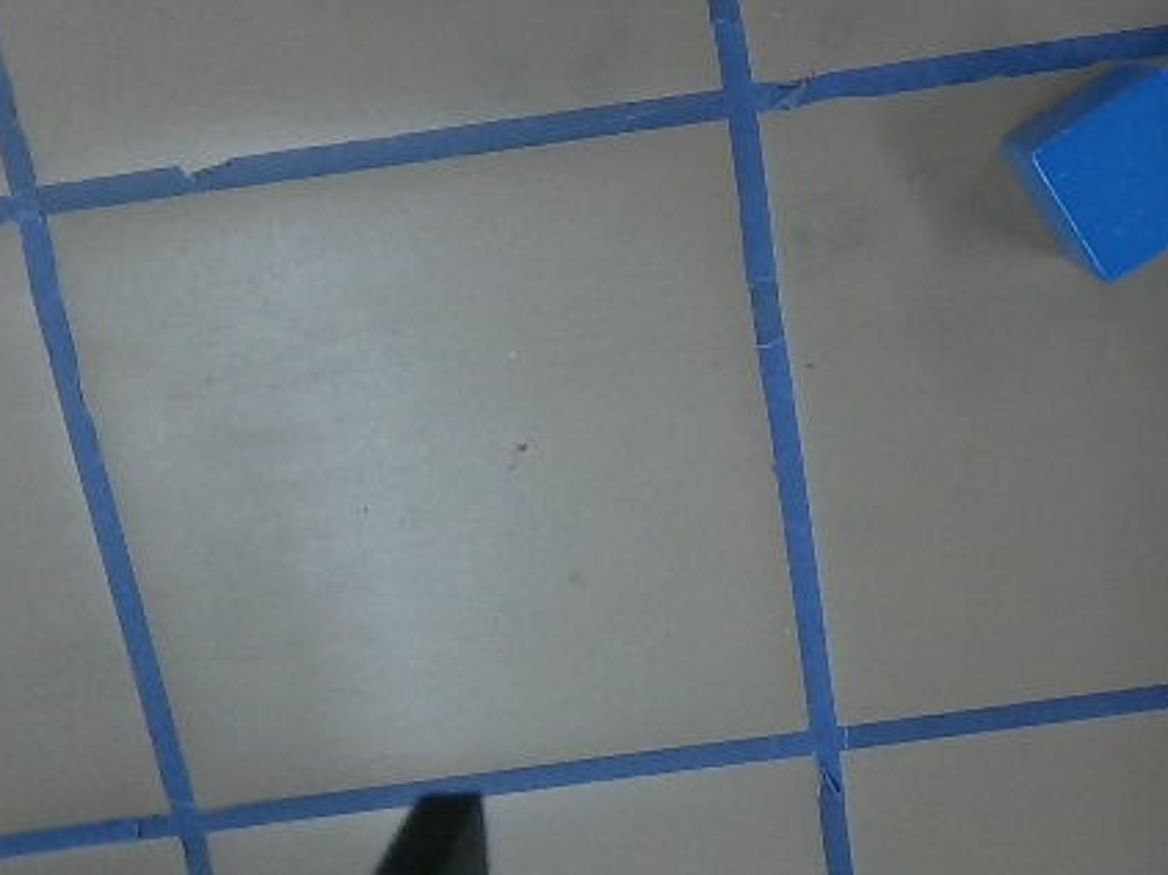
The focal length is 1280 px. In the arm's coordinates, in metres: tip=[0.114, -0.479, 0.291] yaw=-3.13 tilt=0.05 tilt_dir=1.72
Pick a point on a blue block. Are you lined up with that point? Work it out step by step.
Blue block: at (1127, 172)
Going straight down, the gripper lands at: (803, 382)
Offset right in the image ≈ 0.098 m
Offset up in the image ≈ 0.073 m
Image right, in the arm's axes = (cos(yaw), sin(yaw)) = (cos(-3.13), sin(-3.13)) = (-1.000, -0.012)
Image up, in the arm's axes = (-sin(yaw), cos(yaw)) = (0.012, -1.000)
Move = offset right × image right + offset up × image up = 0.098 × (-1.000, -0.012) + 0.073 × (0.012, -1.000) = (-0.097, -0.074) m
New position = tip + move = (0.114, -0.479) + (-0.097, -0.074) = (0.017, -0.553) m
Distance to move = √((-0.097)² + (-0.074)²) = 0.122 m
Lined up (within 0.02 m)? 0.122 ≥ 0.02, so no
